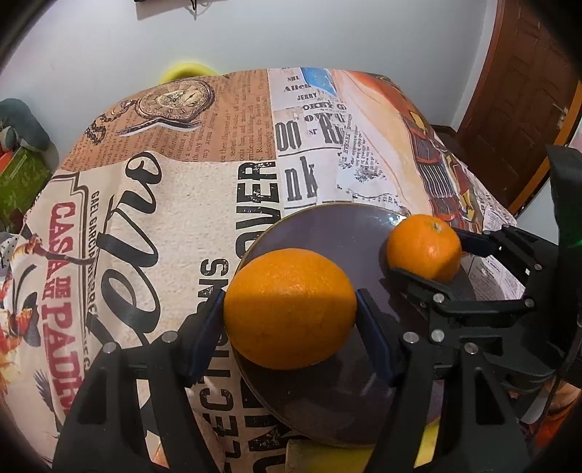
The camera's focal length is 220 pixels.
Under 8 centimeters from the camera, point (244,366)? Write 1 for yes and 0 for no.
0
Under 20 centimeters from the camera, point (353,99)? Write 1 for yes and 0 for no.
0
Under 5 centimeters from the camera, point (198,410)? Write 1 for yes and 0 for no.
0
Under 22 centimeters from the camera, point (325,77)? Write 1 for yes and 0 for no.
0
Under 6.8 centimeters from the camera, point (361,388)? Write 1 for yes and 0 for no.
0
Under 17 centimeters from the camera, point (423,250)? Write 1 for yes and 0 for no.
1
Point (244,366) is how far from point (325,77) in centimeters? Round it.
42 centimeters
